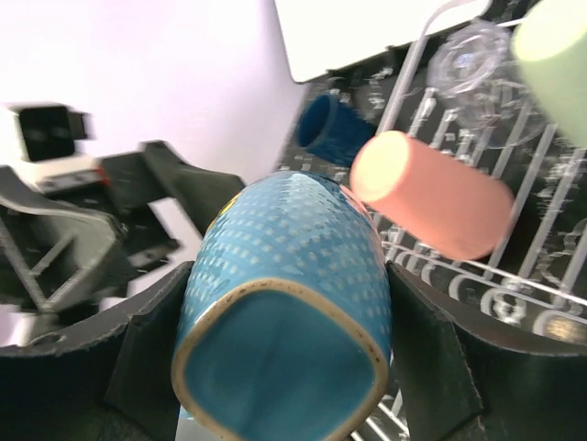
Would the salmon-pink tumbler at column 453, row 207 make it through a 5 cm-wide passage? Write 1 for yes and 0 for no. 0
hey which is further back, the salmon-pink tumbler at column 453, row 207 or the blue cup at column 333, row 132 the blue cup
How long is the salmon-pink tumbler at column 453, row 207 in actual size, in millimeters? 148 mm
